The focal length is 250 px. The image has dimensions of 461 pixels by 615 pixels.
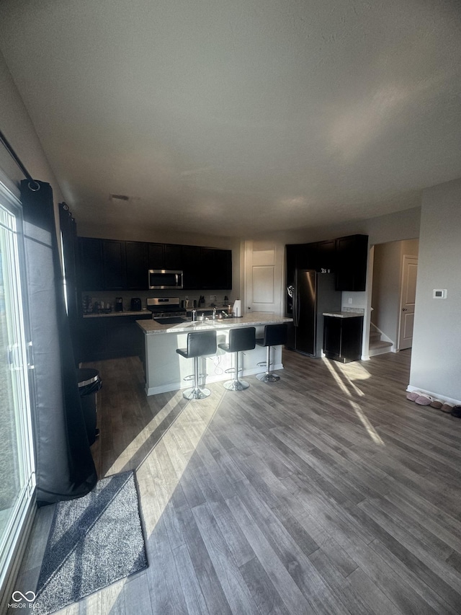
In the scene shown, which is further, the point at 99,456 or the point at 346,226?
the point at 346,226

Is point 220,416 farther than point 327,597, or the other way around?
point 220,416

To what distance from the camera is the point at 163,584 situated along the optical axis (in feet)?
4.16

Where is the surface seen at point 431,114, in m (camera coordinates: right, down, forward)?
(1.44, -1.38, 1.80)

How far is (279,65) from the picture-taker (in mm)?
1391

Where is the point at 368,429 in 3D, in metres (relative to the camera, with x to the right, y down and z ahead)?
(1.45, 1.28, 2.65)

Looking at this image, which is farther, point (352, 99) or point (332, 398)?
point (332, 398)

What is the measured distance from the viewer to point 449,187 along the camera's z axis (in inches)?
119

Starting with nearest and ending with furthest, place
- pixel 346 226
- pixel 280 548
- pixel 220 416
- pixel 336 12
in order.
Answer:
pixel 336 12
pixel 280 548
pixel 220 416
pixel 346 226

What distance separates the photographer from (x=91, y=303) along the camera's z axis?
17.1 feet

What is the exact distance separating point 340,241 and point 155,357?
4.19m

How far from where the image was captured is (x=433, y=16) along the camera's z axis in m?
1.14

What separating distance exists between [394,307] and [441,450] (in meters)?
4.00

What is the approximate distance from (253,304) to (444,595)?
5.71 m

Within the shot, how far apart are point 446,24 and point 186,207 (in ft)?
10.9

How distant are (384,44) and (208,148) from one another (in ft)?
4.56

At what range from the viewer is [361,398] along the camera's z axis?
3.38 m

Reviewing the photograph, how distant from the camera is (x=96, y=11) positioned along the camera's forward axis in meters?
1.11

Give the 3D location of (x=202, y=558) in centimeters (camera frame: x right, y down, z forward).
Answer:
(-16, 139, 139)

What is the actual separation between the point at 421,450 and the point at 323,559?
5.09ft

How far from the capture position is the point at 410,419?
287 centimetres

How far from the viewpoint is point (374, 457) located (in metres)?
2.20

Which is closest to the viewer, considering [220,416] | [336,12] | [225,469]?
[336,12]
